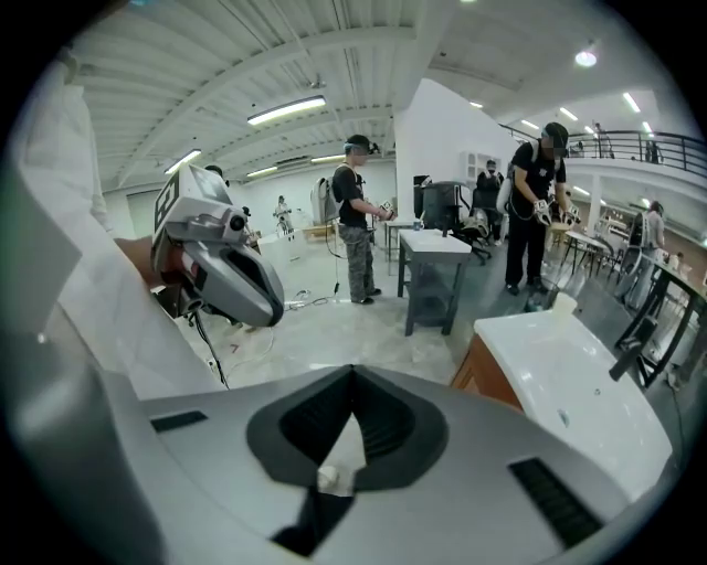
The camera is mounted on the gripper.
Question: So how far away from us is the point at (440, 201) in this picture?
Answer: The depth is 2152 mm.

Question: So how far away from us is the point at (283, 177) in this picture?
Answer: The depth is 4685 mm.

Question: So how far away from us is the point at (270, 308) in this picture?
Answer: The depth is 132 mm.

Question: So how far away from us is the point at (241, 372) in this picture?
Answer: The depth is 1080 mm.

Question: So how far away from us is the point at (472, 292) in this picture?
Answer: The depth is 1364 mm.

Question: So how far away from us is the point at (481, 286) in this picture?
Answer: The depth is 1439 mm.

